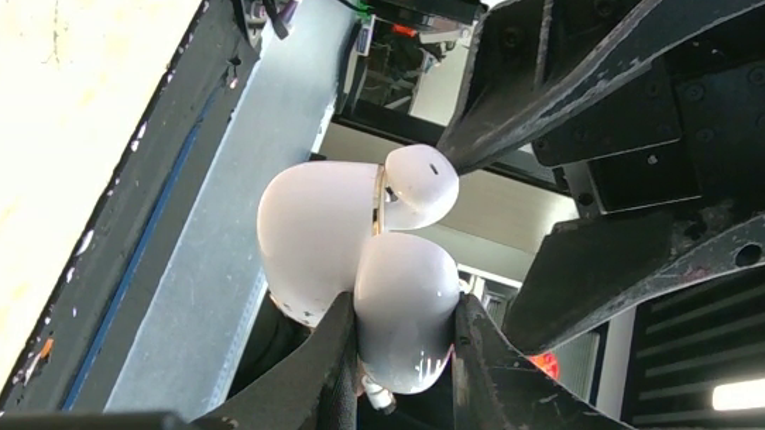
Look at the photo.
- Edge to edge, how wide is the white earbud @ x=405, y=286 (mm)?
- I'd estimate 20 mm.
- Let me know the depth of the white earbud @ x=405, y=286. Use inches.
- Around 4.8 in.
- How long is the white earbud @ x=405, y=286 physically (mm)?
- 34 mm or so.
